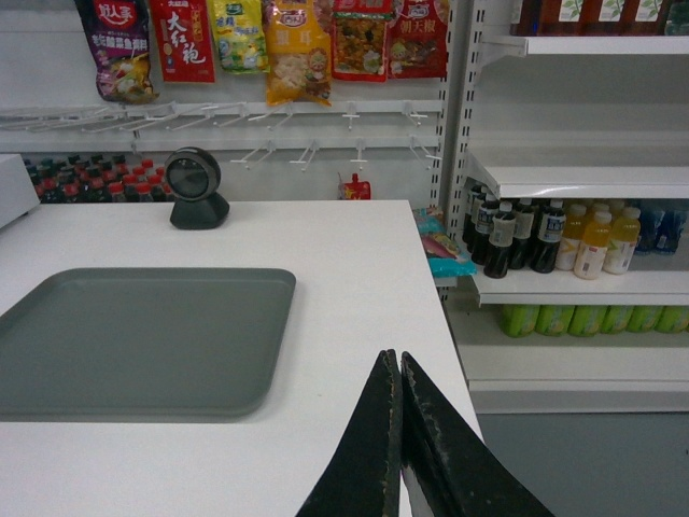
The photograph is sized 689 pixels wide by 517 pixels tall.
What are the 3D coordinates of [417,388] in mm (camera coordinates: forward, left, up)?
(84, -13, -24)

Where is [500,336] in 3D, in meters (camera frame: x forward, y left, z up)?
(1.342, -0.462, -0.222)

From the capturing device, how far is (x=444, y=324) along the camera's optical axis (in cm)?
52.0

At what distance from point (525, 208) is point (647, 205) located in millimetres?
390

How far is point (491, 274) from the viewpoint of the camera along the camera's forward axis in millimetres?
1149

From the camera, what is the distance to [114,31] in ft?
3.443

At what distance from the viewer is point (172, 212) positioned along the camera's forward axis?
0.753 meters

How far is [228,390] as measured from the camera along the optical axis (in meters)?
0.422

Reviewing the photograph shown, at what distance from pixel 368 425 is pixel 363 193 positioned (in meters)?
1.201

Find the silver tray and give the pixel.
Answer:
[139,338]

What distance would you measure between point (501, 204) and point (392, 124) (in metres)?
0.377

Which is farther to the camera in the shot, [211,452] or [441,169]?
[441,169]

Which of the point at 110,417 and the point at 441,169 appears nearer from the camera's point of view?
the point at 110,417

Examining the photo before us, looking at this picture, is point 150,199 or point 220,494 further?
point 150,199

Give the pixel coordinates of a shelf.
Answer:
(576, 173)

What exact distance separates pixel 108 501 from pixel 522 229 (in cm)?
105.7

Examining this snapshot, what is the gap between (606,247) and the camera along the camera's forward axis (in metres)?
1.097

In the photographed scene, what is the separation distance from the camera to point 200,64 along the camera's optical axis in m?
1.093

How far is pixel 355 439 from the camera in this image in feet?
0.235
